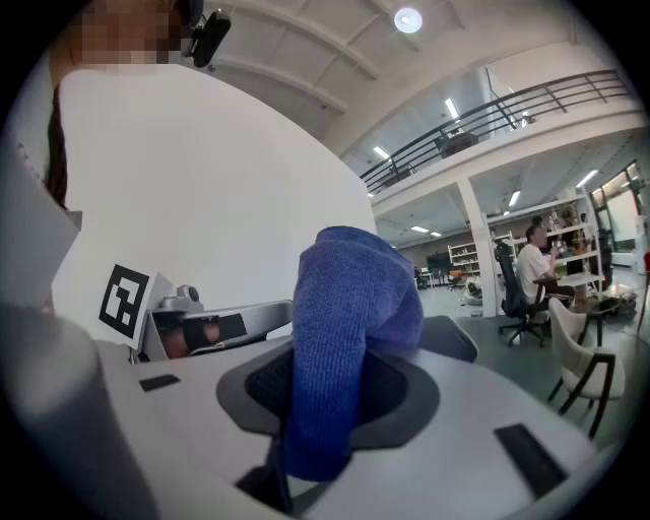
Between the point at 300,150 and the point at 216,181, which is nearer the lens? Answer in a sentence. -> Of the two, the point at 216,181 and the point at 300,150, the one nearest the camera is the point at 216,181.
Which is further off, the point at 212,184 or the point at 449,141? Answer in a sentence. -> In terms of distance to the camera, between the point at 212,184 and the point at 449,141 the larger belongs to the point at 449,141.
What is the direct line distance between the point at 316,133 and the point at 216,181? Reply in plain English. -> Straight-line distance, the point at 316,133 to the point at 216,181: 229.5 inches.
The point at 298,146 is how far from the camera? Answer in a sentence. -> Along the camera's viewing axis, the point at 298,146 is 40.6 inches out.
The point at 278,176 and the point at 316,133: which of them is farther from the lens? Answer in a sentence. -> Looking at the point at 278,176 and the point at 316,133, the one further back is the point at 316,133.
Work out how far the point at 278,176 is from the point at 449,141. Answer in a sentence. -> The vector from the point at 278,176 to the point at 449,141 has a length of 145.2 inches.
